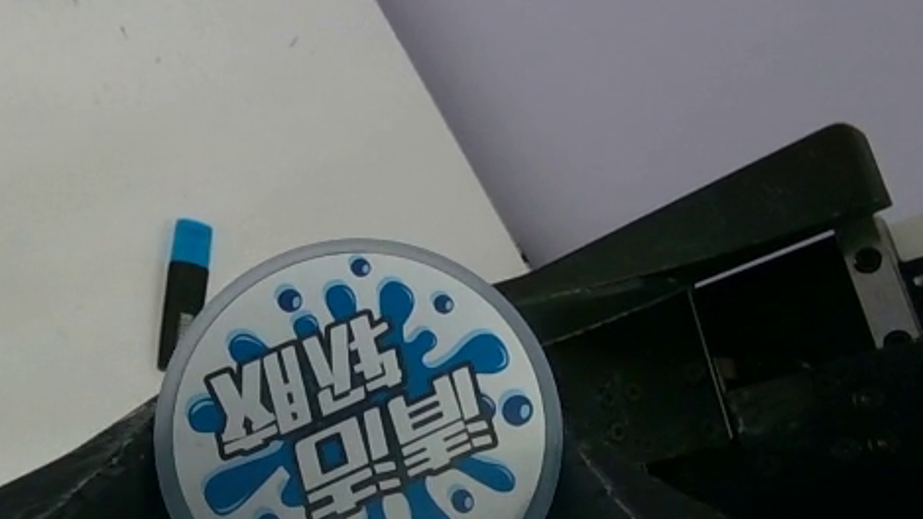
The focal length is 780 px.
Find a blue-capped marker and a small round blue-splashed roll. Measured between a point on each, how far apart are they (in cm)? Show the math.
Blue-capped marker: pixel (191, 236), depth ~ 52.0 cm
Small round blue-splashed roll: pixel (359, 419), depth ~ 12.1 cm
Difference in the image plane ~ 15.3 cm
Depth difference = 52.0 - 12.1 = 39.9 cm
Straight-line distance = sqrt(difference in the image plane**2 + depth difference**2) = sqrt(15.3**2 + 39.9**2) = 42.7 cm
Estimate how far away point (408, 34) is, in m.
0.770
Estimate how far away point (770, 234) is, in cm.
17.2
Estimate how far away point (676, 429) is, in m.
0.201
